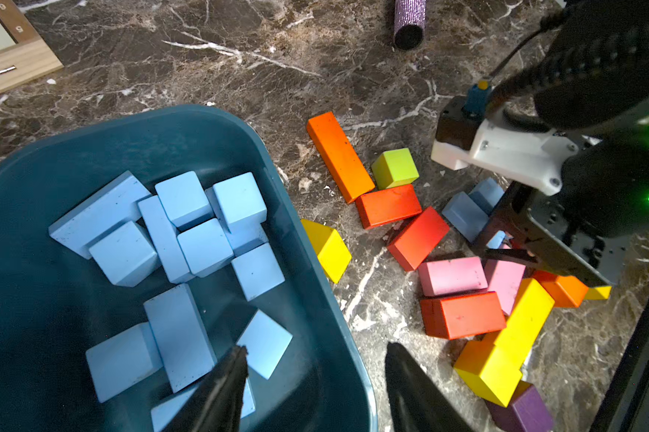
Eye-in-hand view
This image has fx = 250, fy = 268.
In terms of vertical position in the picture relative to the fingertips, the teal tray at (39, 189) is further up.
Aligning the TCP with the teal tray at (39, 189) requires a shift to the left.
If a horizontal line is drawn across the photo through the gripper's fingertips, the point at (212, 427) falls below it.
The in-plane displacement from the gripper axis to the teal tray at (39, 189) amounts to 17 centimeters left and 3 centimeters up.
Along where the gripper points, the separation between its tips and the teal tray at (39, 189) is 8 centimeters.
